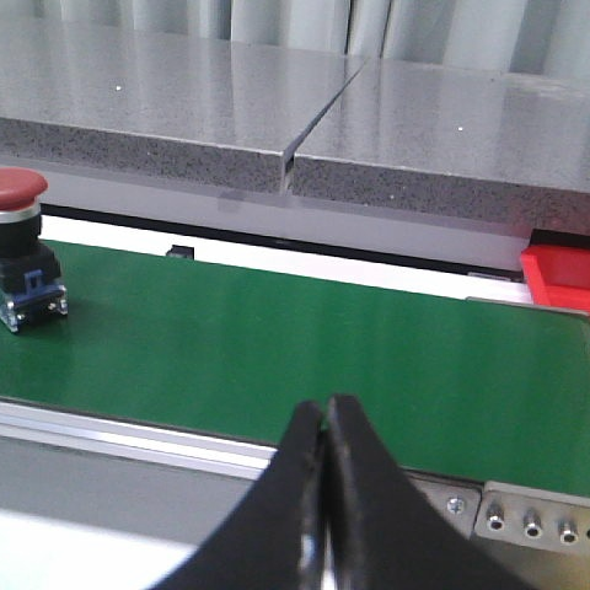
Question: Along the approach axis only, how far from the fingertips to the green conveyor belt in millimeters?
Answer: 161 mm

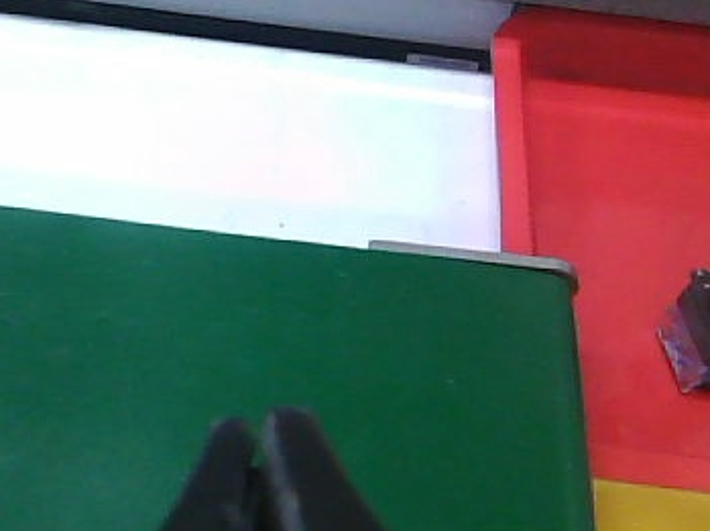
Question: Along the approach axis only, how far from the fingertips to the red tray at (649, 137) in millimeters?
Answer: 397 mm

